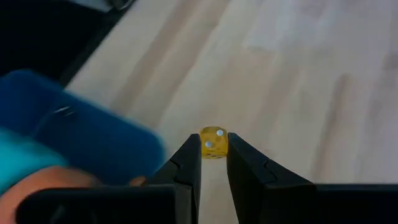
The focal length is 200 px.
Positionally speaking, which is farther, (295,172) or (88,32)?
(88,32)

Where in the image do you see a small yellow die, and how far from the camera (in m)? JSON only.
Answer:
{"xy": [212, 142], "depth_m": 0.099}

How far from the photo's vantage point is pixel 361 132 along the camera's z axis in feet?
0.75

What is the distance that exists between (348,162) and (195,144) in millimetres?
214

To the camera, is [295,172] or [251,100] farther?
[251,100]

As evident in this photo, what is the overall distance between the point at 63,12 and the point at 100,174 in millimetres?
270

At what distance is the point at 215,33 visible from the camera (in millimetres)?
291

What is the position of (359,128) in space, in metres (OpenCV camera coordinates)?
(0.187, 0.021, 0.231)

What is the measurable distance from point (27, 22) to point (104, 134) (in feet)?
0.79

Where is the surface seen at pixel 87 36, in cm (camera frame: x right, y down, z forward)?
(-16.4, -11.2, 30.0)

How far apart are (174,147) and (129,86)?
0.10m

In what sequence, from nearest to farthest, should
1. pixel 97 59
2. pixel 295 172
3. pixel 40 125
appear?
pixel 295 172 < pixel 40 125 < pixel 97 59

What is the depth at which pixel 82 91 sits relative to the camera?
267 millimetres

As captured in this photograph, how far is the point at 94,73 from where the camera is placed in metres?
0.28

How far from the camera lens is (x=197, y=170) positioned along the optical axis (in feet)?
0.23

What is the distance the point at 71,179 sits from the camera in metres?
0.17

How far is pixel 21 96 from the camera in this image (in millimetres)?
217

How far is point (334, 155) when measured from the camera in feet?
0.73
